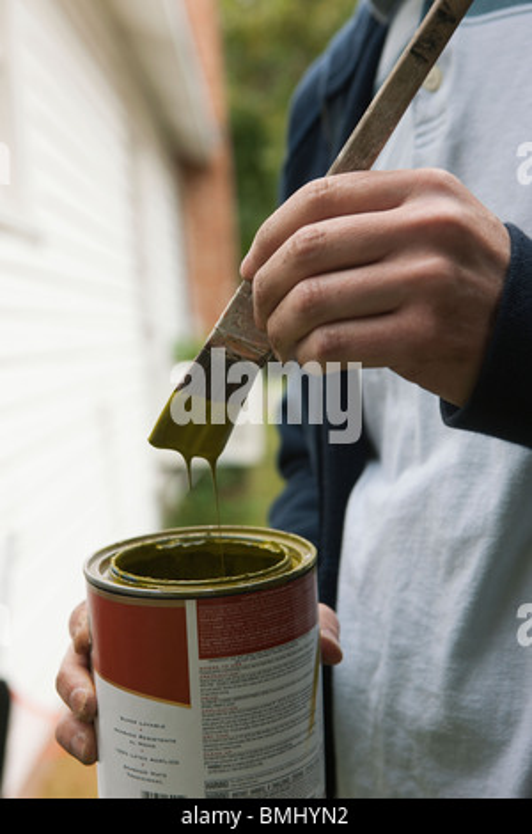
Query: What would you say the width of the metal paint can at pixel [206, 666] is?
A) 15.3cm B) 10.0cm
Result: B
Query: Depth estimate for the metal paint can at pixel [206, 666], please.
A) 53.4cm B) 27.4cm C) 202.2cm D) 103.9cm
Result: A
